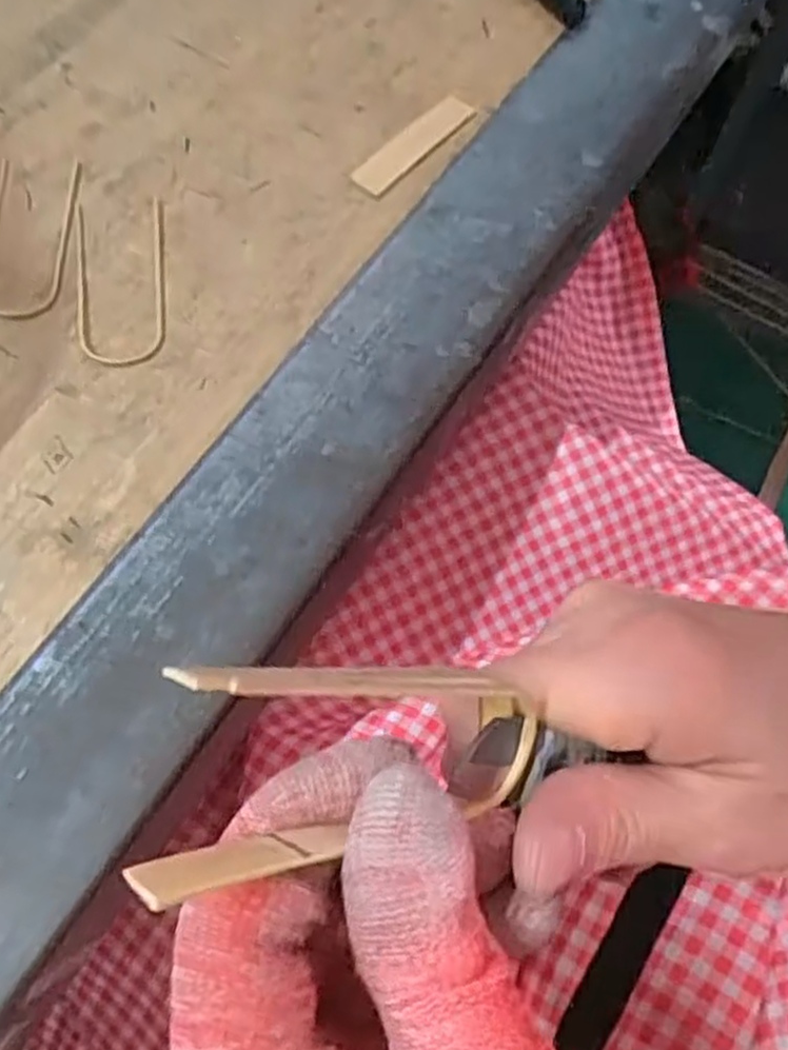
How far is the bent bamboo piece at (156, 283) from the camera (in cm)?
30.4
